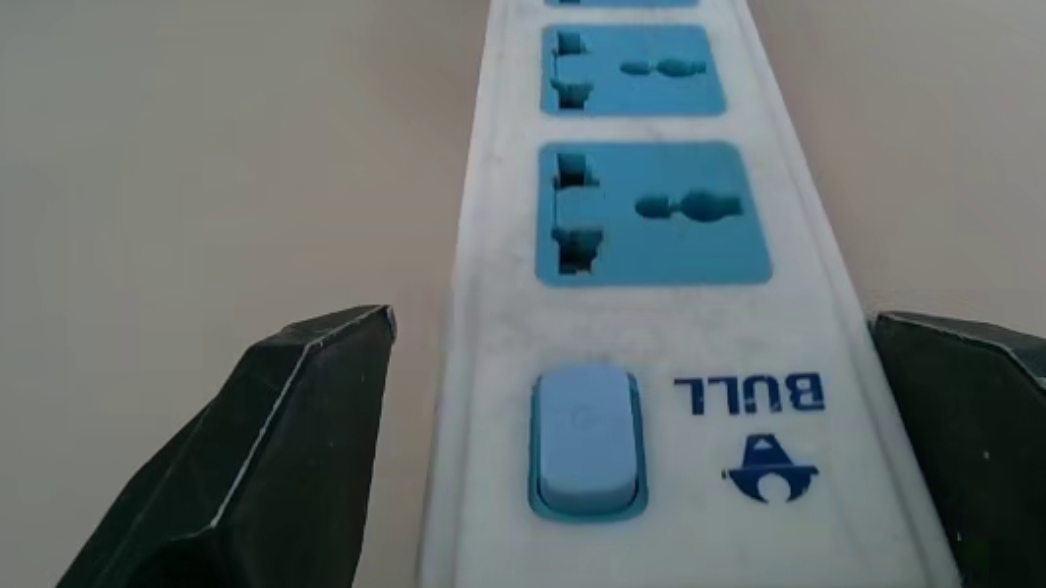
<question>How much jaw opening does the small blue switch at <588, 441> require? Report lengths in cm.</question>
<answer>1.2 centimeters</answer>
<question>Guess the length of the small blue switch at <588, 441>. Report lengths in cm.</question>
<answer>1.8 centimeters</answer>
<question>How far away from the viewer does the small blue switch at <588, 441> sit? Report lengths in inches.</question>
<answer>3.2 inches</answer>
